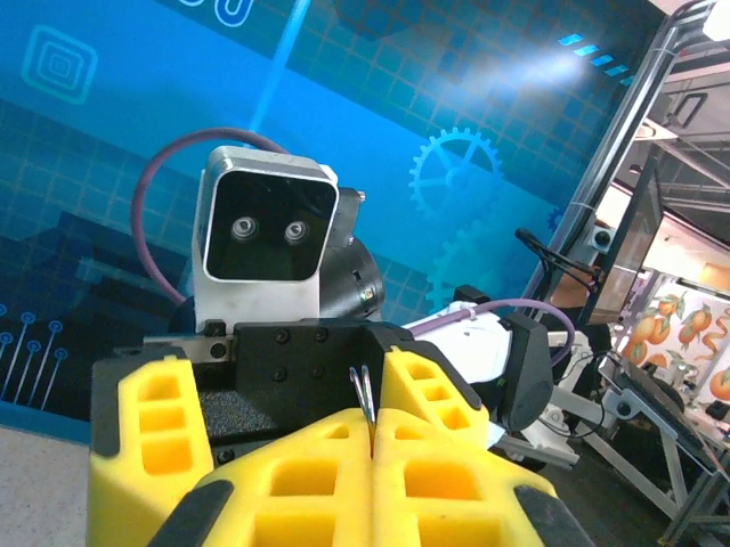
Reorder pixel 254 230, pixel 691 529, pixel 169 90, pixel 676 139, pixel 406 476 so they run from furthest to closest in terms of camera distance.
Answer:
1. pixel 676 139
2. pixel 691 529
3. pixel 169 90
4. pixel 254 230
5. pixel 406 476

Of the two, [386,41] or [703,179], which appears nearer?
[386,41]

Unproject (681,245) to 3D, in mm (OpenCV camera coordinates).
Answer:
(3463, -298, 4807)

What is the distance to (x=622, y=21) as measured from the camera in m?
0.677

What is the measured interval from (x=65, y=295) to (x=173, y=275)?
152mm

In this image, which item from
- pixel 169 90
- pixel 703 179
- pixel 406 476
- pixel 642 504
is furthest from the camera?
pixel 703 179

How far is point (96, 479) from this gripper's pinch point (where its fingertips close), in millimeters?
60

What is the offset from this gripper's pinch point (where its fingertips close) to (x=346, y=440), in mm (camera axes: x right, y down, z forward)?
(-4, -5, -17)

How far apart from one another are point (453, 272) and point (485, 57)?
330mm

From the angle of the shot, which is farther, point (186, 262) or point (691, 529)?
point (691, 529)

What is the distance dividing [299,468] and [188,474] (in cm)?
4.3

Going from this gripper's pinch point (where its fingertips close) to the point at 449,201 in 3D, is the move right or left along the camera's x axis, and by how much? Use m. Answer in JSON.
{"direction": "right", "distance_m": 0.132}

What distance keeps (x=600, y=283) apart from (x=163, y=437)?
0.579m

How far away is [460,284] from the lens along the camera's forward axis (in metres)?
0.740

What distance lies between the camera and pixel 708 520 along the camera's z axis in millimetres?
2516

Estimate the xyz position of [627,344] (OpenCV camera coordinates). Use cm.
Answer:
(219.9, 60.2, 368.2)

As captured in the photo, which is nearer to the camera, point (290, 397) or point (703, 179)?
point (290, 397)

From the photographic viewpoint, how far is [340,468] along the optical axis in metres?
0.069

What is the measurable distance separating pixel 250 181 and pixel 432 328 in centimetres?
25.4

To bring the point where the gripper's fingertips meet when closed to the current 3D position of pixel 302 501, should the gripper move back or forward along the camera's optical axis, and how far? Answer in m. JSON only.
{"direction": "back", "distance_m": 0.034}

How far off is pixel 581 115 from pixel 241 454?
2.428ft

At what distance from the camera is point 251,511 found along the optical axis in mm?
58

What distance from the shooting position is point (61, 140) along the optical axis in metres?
0.576

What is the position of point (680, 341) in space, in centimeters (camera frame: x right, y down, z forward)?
(256.0, 55.6, 356.6)

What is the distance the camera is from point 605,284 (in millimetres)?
574

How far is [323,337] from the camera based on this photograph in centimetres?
17.6

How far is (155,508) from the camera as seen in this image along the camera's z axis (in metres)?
0.090
